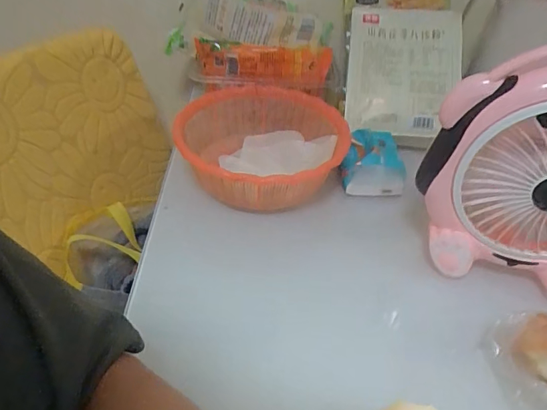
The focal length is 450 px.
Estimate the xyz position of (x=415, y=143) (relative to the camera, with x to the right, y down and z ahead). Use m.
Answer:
(0.238, -0.104, 0.751)

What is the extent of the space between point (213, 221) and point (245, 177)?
0.382 feet

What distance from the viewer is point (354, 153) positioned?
0.714m

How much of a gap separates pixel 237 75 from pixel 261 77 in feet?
0.154

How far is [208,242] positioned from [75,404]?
0.377 m

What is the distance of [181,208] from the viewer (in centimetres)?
63.0

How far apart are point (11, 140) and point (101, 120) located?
0.160m

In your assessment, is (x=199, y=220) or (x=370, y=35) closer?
(x=199, y=220)

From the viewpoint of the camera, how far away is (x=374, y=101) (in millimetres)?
734

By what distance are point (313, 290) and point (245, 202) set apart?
18.9 centimetres

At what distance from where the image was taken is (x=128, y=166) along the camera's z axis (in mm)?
817

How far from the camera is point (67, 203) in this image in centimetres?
72.6

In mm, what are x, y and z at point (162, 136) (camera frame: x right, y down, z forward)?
(-215, -132, 862)

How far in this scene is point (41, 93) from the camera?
674 millimetres

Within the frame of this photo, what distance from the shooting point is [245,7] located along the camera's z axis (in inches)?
29.06

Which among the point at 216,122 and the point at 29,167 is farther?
the point at 216,122

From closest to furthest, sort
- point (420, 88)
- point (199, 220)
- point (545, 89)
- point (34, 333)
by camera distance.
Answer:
1. point (34, 333)
2. point (545, 89)
3. point (199, 220)
4. point (420, 88)

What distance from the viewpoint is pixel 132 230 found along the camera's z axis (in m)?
0.779

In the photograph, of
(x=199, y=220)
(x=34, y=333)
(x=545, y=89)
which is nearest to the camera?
(x=34, y=333)

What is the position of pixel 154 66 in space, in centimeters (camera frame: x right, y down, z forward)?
(-24.0, -27.9, 89.9)

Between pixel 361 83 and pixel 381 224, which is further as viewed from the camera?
pixel 361 83

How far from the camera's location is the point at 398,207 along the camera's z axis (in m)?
0.663

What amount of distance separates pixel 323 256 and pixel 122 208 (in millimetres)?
355
